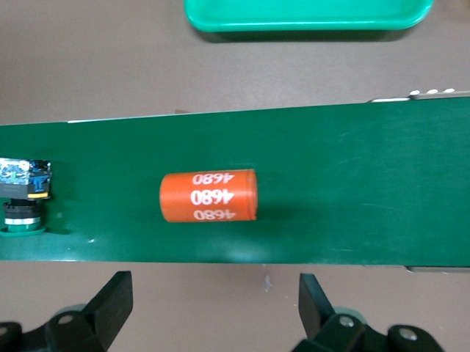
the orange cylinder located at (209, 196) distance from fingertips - 3 inches
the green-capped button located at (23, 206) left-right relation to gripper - left
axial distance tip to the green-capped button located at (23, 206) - 5 inches
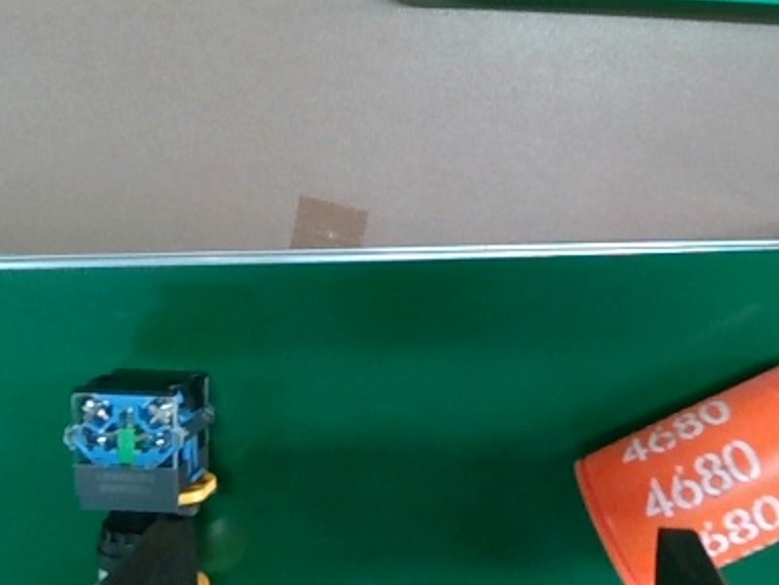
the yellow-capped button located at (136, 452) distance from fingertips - 5 inches
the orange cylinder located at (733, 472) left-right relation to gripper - right
